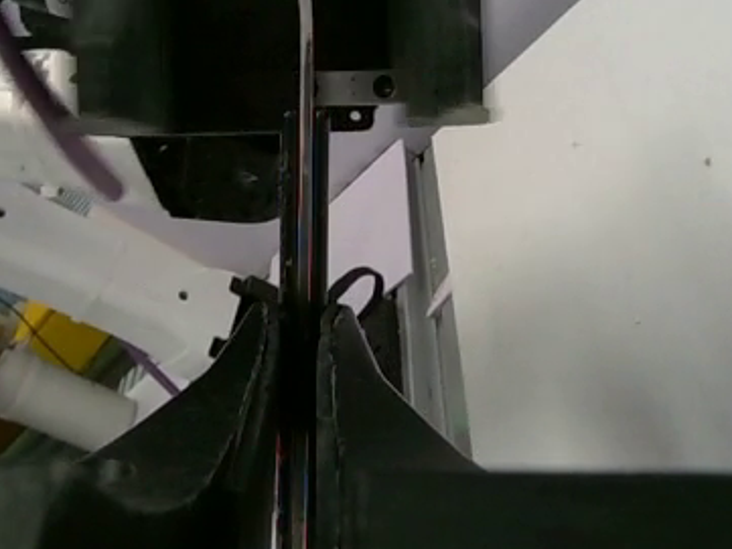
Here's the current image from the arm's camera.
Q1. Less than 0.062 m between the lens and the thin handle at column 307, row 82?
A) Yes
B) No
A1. B

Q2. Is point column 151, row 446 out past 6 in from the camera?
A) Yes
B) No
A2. B

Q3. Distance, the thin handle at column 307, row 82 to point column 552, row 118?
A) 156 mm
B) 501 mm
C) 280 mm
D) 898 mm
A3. B

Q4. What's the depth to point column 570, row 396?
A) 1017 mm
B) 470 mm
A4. B

